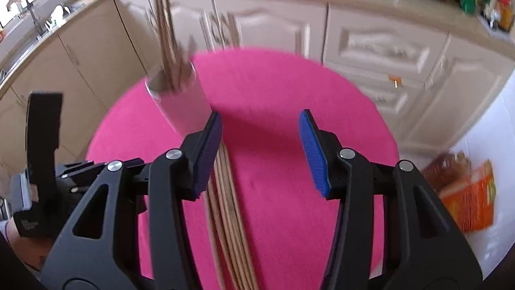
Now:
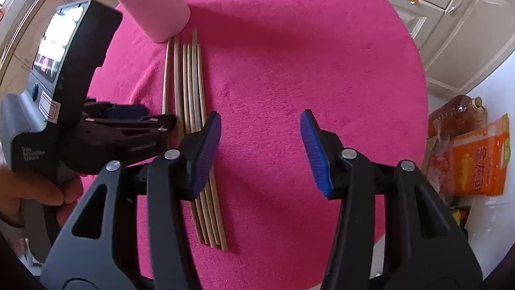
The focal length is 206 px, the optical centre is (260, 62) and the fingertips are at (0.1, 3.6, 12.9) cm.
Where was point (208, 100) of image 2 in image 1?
[238, 189]
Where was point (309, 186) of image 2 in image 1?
[318, 245]
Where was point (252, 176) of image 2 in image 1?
[276, 244]
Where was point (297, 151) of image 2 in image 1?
[307, 222]
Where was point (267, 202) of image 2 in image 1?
[288, 260]
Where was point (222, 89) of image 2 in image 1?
[248, 181]
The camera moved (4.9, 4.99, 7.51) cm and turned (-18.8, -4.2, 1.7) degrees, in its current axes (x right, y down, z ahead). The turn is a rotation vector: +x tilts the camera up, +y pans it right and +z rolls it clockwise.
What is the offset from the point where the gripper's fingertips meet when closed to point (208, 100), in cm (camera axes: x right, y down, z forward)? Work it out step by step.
Same point in image 1: (238, 189)
Lens distortion: large, but it has little effect on this depth
Corrected for the turn = (238, 189) rotated by (18.8, 4.2, -1.7) degrees = (257, 109)
Disparity in x = 257 - 208 = 49 px
Pixels from centre = 257 - 260 = -3 px
Depth = (focal length * move right - pixels from centre * move ahead) / disparity = (206 * 4.9 - (-3) * 7.51) / 49 = (1009.4 - (-22.53)) / 49 = 1031.93 / 49 = 21.1 cm
Right of the camera: about -5.5 cm
Down from the camera: about 4.0 cm
Offset = (right, down, depth) - fingertips = (-5.5, 4.0, 21.1) - (0.1, 3.6, 12.9) = (-5.6, 0.4, 8.2) cm
Between the fingers? no
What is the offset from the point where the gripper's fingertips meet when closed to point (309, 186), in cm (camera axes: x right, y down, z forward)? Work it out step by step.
Same point in image 1: (318, 245)
Lens distortion: too large to triangulate
Estimated depth: about 15.4 cm
Right of the camera: about 4.3 cm
Down from the camera: about 10.9 cm
Offset = (right, down, depth) - fingertips = (4.3, 10.9, 15.4) - (0.1, 3.6, 12.9) = (4.2, 7.3, 2.5) cm
Between the fingers? no
